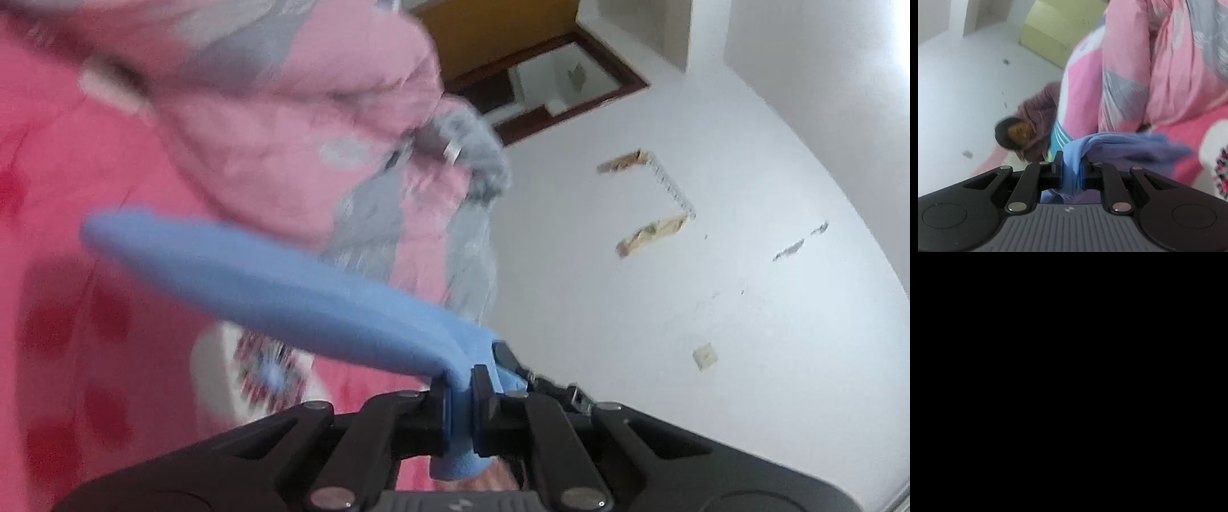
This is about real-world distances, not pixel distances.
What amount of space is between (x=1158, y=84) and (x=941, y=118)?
5.466 ft

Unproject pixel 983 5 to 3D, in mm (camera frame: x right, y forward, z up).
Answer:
(-1445, 2086, 1919)

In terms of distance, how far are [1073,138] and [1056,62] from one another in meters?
1.744

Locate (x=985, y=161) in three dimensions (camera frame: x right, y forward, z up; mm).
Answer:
(-707, 1298, -297)

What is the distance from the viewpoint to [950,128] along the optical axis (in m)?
1.291

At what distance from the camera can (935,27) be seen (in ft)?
5.350

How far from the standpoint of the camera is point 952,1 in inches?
57.53

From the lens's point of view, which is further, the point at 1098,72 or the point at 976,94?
the point at 976,94

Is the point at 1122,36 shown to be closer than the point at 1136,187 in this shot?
No

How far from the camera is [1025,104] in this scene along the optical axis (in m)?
1.085

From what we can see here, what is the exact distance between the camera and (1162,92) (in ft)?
1.445

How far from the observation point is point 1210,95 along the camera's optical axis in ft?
0.977

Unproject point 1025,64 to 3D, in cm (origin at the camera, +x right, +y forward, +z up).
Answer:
(-60.2, 211.2, 78.4)

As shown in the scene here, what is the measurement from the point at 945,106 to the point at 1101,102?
60.14 inches

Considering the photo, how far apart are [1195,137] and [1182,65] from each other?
17.6 centimetres

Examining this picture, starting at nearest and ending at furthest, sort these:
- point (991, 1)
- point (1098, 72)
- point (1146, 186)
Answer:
point (1146, 186) → point (1098, 72) → point (991, 1)

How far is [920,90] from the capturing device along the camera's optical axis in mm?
1266

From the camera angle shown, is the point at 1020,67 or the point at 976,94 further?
the point at 1020,67

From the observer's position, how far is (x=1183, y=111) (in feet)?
1.256

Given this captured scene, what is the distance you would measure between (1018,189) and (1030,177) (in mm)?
11

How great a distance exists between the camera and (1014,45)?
7.267 ft

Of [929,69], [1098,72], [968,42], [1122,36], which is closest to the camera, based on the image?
[1122,36]

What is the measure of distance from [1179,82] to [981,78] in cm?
189.0
